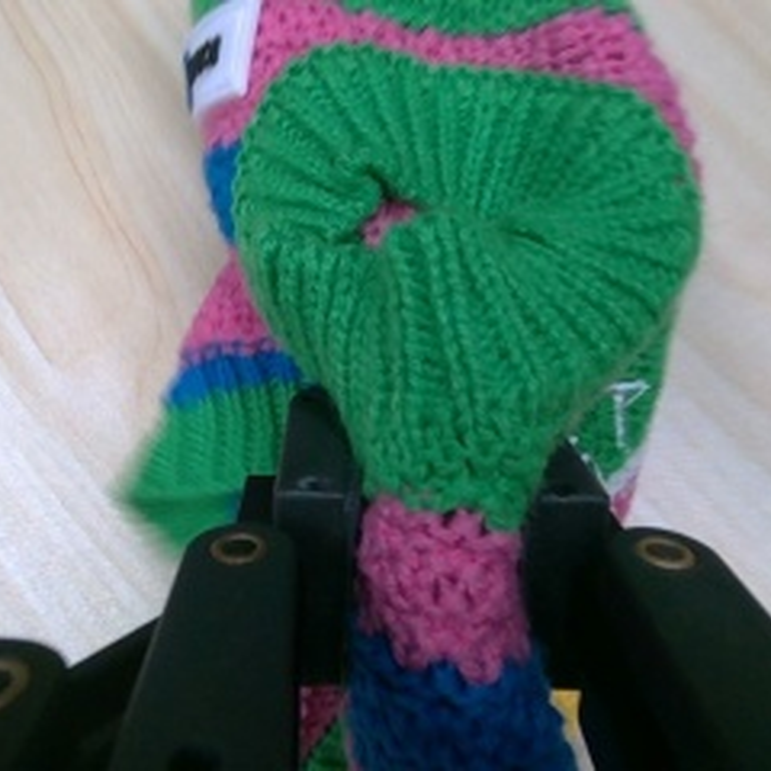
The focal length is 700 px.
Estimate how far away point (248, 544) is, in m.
0.073
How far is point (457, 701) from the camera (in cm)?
7.0
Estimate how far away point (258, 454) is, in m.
0.120
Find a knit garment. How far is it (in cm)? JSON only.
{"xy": [451, 165], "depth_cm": 9.3}
